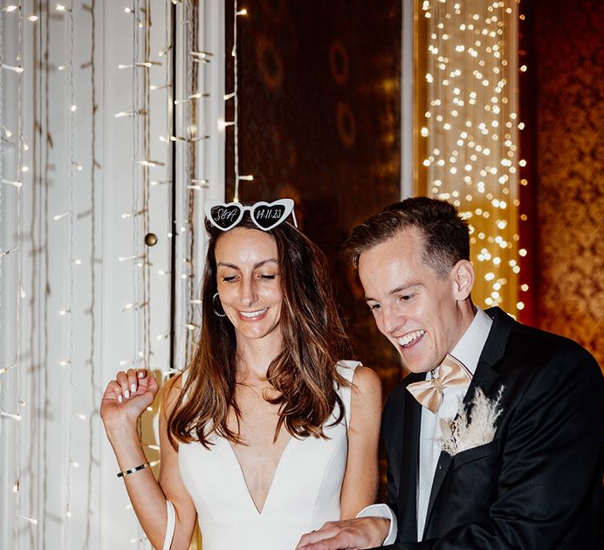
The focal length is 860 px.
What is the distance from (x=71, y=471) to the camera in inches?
112

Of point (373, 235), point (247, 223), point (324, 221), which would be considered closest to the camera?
point (373, 235)

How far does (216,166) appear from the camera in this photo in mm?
3105

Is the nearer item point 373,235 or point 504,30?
point 373,235

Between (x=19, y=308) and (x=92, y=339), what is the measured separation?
0.31 m

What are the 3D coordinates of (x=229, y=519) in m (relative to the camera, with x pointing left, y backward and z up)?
(0.22, -2.60, -0.74)

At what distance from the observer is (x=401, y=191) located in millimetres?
4799

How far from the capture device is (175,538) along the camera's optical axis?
8.73 feet

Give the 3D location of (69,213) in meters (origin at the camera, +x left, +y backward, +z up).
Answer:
(0.72, -2.68, 0.19)

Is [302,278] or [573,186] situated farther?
[573,186]

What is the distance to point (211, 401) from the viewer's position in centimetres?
271

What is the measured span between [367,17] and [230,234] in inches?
85.9

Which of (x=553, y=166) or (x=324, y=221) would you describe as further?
(x=553, y=166)

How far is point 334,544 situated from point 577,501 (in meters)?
0.63

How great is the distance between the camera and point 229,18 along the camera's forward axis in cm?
326

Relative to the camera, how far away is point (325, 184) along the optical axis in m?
3.97

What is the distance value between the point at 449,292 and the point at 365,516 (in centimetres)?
66

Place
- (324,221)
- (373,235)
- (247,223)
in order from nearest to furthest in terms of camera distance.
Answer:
(373,235), (247,223), (324,221)

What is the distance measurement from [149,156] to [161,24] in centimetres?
46

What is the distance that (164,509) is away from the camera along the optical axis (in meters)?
2.63

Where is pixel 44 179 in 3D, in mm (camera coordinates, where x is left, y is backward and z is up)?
(848, -2848, 314)

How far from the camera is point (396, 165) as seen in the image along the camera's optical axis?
188 inches

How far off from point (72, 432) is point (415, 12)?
10.2 ft
